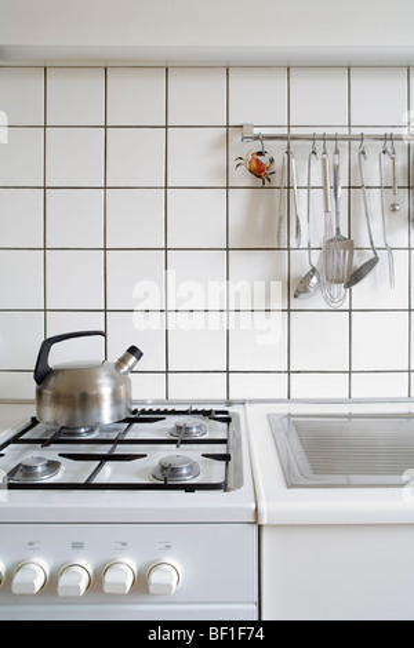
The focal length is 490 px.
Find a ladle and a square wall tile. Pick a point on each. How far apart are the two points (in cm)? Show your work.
Ladle: pixel (313, 272), depth: about 123.5 cm
Square wall tile: pixel (376, 219), depth: about 125.8 cm
Offset in the image plane: about 21.4 cm
Depth offset = 125.8 - 123.5 = 2.3 cm
Straight-line distance = sqrt(offset in the image plane^2 + depth offset^2) = sqrt(21.4^2 + 2.3^2) = 21.5 cm
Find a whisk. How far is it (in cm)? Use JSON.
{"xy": [333, 241], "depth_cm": 121.7}
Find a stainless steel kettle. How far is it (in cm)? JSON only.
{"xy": [83, 388], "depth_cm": 98.9}
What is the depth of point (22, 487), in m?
0.819
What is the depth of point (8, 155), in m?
1.248
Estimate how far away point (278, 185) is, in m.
1.253
